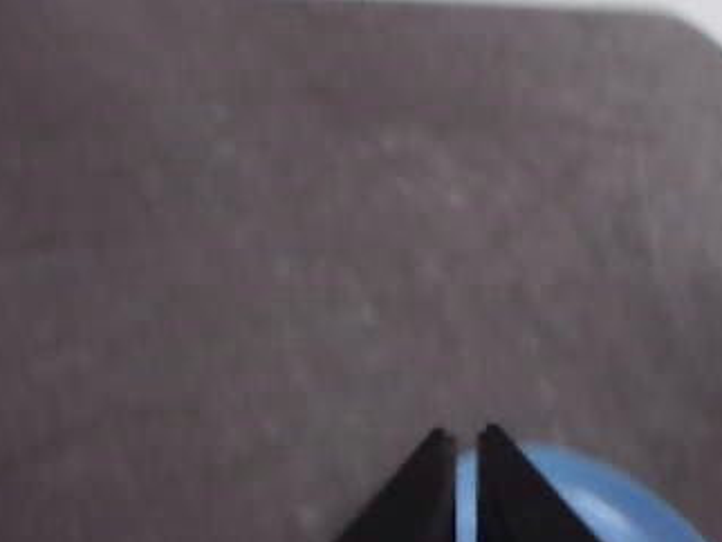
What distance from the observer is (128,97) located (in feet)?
2.277

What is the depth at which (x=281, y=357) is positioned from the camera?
1.862ft

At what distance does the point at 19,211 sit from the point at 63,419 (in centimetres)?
14.3

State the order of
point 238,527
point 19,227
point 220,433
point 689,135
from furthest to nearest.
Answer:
point 689,135 > point 19,227 > point 220,433 > point 238,527

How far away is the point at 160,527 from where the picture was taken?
0.472 m

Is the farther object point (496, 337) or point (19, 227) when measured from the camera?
point (496, 337)

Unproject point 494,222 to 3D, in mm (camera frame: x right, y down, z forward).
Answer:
(96, -35, 730)

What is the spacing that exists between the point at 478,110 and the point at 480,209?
0.140 meters

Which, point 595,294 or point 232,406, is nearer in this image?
point 232,406

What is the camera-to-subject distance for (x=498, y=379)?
0.612 m

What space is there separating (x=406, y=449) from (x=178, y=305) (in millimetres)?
147

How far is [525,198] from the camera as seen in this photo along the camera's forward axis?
770 mm

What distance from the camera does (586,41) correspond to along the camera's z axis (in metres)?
1.025

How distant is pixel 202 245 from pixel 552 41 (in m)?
0.523

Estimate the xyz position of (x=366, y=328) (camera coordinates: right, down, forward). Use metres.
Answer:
(0.004, 0.034, 0.608)

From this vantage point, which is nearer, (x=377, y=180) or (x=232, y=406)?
(x=232, y=406)

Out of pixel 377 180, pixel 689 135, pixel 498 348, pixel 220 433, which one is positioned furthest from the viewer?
pixel 689 135

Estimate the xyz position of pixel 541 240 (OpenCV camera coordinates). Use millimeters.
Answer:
(131, -22, 733)

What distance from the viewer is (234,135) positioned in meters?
0.703

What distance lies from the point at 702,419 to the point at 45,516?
15.70 inches

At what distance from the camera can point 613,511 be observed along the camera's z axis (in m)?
0.542

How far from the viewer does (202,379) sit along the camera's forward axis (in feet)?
1.771

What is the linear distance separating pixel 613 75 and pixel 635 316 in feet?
1.204
